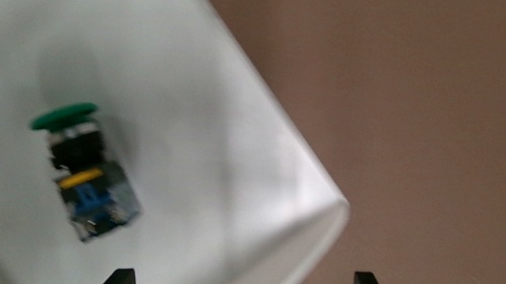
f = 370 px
In the wrist camera image, the vertical offset of the button at (82, 167) from the gripper's pointing line is 1.6 in up.
Lining my fingers up with the button at (82, 167) takes a sideways move of 4.0 in left.
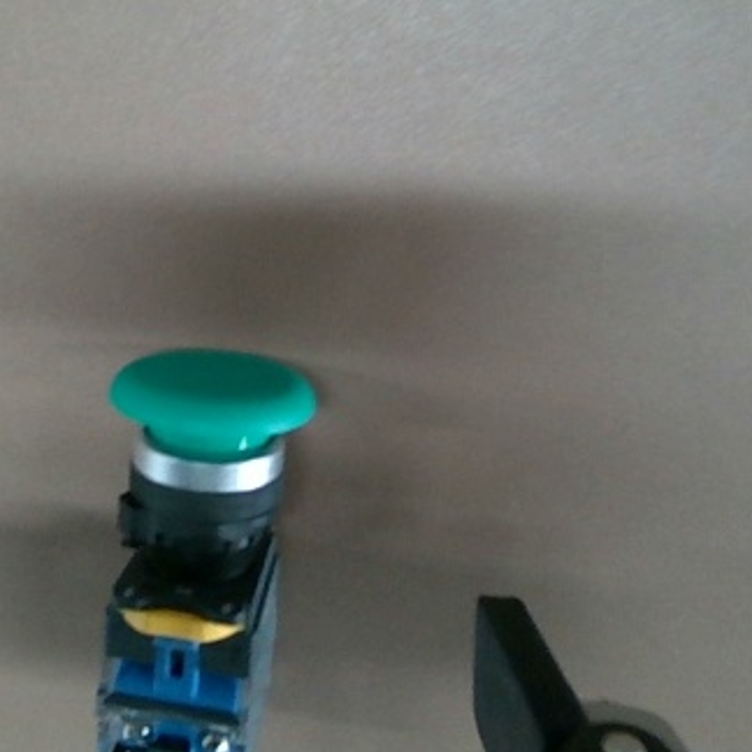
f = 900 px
In the wrist camera image, the vertical offset of the button at (207, 544) from the gripper's pointing line is 0.5 in up.
Lining my fingers up with the button at (207, 544) takes a sideways move of 0.1 in left.
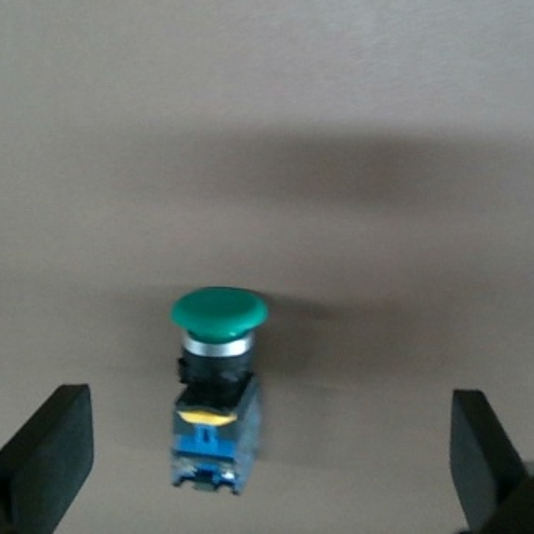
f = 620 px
Lining my fingers up with the button at (214, 389) takes a sideways move of 1.2 in left.
